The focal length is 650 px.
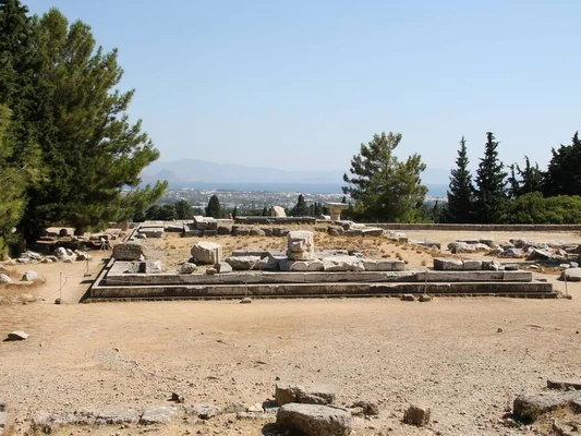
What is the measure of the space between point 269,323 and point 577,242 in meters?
19.9

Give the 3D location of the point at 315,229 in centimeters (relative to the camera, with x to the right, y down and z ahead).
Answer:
(107, 49, 2760)

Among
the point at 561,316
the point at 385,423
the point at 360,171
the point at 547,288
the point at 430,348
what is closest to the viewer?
the point at 385,423

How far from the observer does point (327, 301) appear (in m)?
14.9

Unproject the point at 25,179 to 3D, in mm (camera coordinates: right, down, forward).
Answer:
(-7808, -1140, 18883)

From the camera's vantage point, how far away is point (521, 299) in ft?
51.1

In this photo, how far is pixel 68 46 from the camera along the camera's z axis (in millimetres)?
25753

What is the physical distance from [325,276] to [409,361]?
6.23 metres

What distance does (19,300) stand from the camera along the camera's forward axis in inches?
553

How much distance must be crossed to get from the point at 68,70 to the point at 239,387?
65.0ft

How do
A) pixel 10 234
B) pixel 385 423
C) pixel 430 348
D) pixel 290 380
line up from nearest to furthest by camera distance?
pixel 385 423, pixel 290 380, pixel 430 348, pixel 10 234

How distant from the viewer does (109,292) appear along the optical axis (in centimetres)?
1476

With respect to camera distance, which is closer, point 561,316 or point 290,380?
point 290,380

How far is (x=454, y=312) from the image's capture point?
1366cm

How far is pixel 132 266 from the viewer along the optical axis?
16347mm

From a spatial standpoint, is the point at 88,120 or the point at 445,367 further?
the point at 88,120

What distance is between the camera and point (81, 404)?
25.2ft

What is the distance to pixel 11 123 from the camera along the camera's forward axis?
771 inches

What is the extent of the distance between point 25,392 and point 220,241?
15364 mm

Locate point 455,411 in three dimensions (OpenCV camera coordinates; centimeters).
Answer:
(194, 228, 766)

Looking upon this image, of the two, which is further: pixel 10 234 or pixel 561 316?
pixel 10 234

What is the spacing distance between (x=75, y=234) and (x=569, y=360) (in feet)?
75.6

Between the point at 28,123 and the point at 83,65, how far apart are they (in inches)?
223
